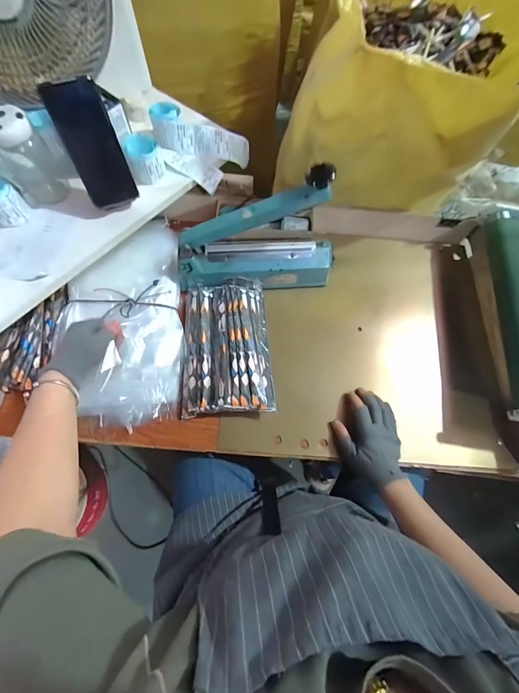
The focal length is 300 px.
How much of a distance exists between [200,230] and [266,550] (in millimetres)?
482

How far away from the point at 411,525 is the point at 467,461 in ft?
2.047

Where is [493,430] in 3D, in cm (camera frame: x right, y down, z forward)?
(42.5, 15.2, 53.9)

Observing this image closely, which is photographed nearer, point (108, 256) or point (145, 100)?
point (108, 256)

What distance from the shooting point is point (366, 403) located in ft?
1.719

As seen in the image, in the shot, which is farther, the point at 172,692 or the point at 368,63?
the point at 368,63

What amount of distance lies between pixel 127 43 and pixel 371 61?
45.9 centimetres

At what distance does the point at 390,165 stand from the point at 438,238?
0.850 ft

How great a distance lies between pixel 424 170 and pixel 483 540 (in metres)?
1.034

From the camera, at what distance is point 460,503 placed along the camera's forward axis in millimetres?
933

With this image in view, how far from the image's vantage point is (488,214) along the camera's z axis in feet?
2.025

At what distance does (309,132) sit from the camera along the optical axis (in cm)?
52.8

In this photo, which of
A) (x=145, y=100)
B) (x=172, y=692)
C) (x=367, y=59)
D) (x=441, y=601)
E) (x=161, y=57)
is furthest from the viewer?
(x=161, y=57)

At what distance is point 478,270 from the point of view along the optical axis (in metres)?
0.645

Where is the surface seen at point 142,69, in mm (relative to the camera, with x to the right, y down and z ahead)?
(-236, -559, 601)

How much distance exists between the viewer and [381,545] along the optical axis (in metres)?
0.267

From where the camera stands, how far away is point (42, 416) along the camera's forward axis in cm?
32.7

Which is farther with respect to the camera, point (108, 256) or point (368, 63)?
point (108, 256)

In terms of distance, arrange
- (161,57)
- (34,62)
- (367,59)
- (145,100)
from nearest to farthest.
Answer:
(367,59) → (34,62) → (145,100) → (161,57)

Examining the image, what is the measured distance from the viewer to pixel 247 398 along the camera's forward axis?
50.2 cm

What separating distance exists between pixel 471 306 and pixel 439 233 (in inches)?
7.16

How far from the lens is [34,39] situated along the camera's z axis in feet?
1.529

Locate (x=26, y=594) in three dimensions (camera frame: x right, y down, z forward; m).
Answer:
(-0.167, 0.178, 0.213)
